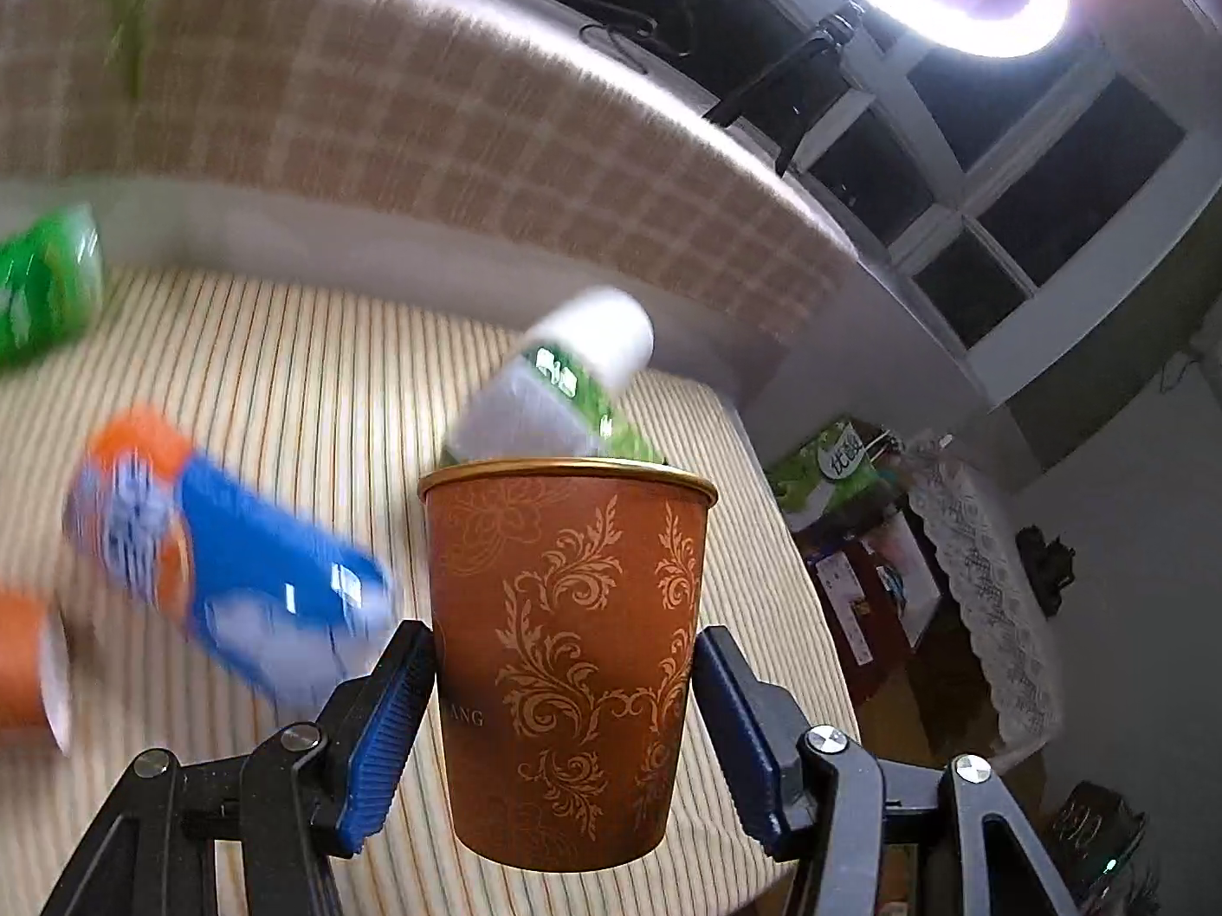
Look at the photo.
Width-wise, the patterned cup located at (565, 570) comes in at 5.1cm.
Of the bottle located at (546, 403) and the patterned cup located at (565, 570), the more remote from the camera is the bottle.
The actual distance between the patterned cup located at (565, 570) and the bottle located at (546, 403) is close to 15.4cm.
